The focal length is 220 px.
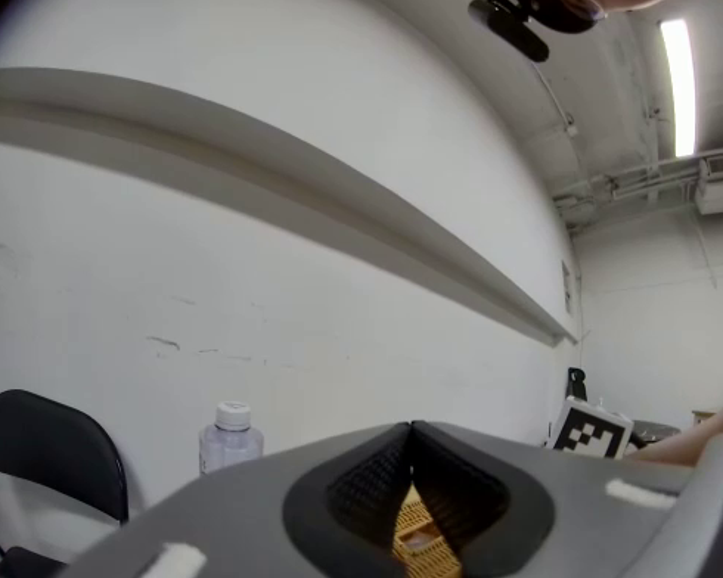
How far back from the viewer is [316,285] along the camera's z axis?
61.1 centimetres

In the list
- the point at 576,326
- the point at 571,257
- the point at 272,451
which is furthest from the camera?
the point at 571,257

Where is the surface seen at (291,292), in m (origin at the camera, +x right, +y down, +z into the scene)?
(-0.180, 0.008, 0.574)

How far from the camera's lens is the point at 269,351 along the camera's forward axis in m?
0.513

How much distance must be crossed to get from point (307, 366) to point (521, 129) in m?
2.381

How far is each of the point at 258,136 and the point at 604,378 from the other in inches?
130.99

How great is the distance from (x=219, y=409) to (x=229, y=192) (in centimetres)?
55.7

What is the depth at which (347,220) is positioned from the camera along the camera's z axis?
2.305 ft

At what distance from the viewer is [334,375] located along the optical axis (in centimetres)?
57.6

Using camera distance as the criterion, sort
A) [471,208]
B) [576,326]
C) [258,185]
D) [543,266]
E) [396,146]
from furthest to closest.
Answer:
[576,326] → [543,266] → [471,208] → [396,146] → [258,185]

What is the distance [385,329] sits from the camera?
2.264ft

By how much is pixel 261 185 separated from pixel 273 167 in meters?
0.059

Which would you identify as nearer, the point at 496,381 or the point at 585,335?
the point at 496,381

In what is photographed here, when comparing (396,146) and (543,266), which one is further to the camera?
(543,266)

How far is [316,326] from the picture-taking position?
58.6 centimetres

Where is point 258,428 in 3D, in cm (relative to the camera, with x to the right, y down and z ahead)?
(-25.3, 31.7, 45.3)

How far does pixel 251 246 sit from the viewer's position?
1.792 feet

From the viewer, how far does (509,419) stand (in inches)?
38.97

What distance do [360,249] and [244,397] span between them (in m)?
0.518

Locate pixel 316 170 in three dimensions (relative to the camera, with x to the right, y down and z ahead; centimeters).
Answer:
(-12.5, -31.6, 57.3)

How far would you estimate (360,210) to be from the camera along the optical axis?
70.5 centimetres

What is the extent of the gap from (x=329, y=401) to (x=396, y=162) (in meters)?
0.705

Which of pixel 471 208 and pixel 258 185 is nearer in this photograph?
pixel 258 185
